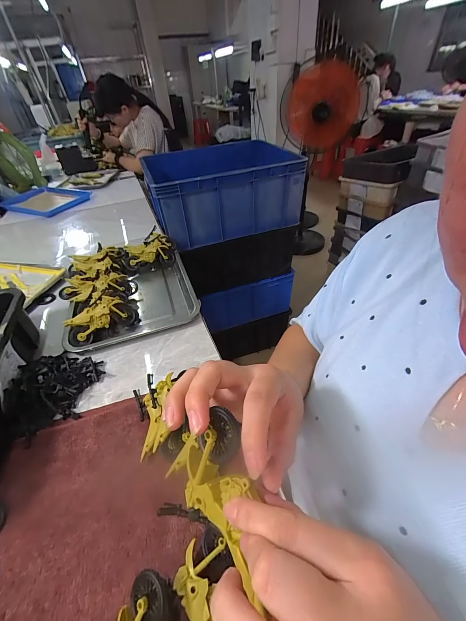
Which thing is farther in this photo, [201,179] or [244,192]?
[244,192]

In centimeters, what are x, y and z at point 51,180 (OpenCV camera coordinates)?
(-105.6, -75.7, 155.6)

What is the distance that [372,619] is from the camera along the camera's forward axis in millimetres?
104

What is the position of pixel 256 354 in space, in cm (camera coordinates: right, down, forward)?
(13.2, 25.3, 152.6)

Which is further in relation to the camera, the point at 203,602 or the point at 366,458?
the point at 203,602

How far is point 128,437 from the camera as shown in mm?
362

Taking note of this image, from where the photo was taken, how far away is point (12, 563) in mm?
273

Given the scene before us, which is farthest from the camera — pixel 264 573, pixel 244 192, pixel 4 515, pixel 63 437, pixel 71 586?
pixel 244 192

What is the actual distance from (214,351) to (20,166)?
5.332 ft

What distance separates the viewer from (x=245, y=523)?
146 millimetres

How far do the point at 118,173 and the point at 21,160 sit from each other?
454mm

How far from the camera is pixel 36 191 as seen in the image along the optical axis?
51.15 inches

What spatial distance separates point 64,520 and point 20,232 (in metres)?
1.16

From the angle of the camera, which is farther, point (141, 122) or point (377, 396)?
point (141, 122)

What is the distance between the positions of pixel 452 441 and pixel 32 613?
38.5 cm

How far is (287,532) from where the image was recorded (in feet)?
0.43

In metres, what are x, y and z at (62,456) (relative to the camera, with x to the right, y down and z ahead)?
(-0.223, 0.192, 0.351)

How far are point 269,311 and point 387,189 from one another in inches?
34.69

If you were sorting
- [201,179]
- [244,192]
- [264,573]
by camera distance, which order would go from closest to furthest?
1. [264,573]
2. [201,179]
3. [244,192]

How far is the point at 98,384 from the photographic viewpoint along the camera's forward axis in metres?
0.44

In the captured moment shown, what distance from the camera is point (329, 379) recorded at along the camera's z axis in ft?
0.86

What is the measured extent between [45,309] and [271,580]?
0.69 m

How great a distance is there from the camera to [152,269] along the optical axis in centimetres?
70.7
